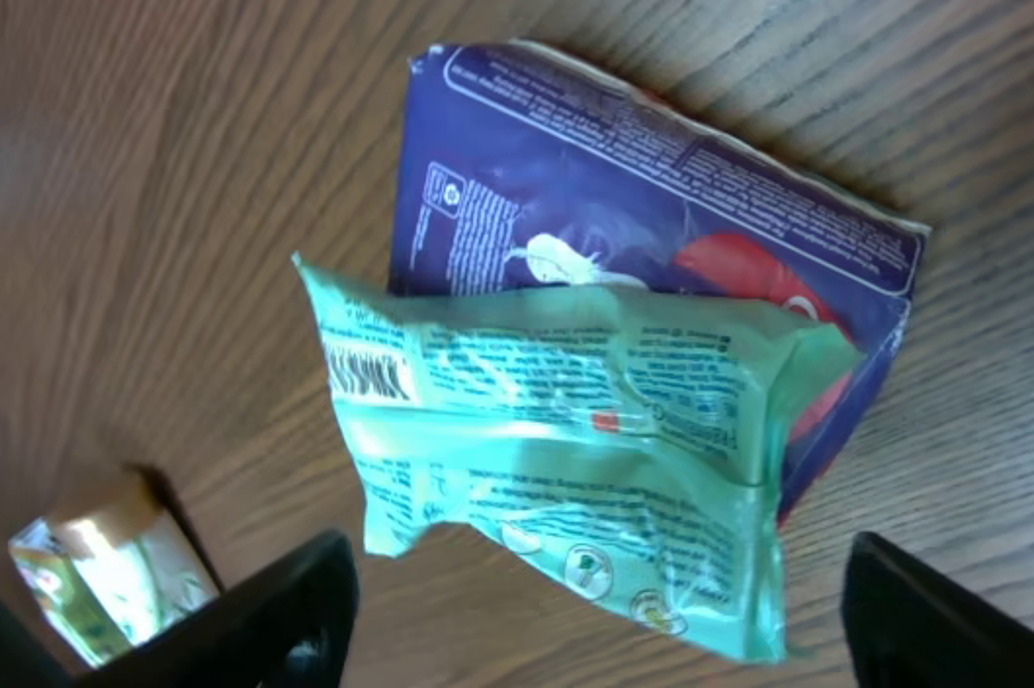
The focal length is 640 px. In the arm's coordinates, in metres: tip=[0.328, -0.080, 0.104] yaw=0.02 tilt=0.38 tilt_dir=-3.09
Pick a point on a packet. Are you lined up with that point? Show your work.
Packet: at (565, 415)
Going straight down, the gripper lands at: (662, 443)
Offset right in the image ~ -0.020 m
Offset up in the image ~ 0.001 m
Image right, in the arm's axes = (cos(yaw), sin(yaw)) = (cos(0.02), sin(0.02)) = (1.000, 0.020)
Image up, in the arm's axes = (-sin(yaw), cos(yaw)) = (-0.020, 1.000)
Move = offset right * image right + offset up * image up = -0.020 * (1.000, 0.020) + 0.001 * (-0.020, 1.000) = (-0.020, 0.001) m
Target = tip + move = (0.328, -0.080) + (-0.020, 0.001) = (0.308, -0.079) m
Length of the move = sqrt((-0.020)**2 + 0.001**2) = 0.02002 m
Lined up (within 0.02 m)? 0.02002 >= 0.02, so no
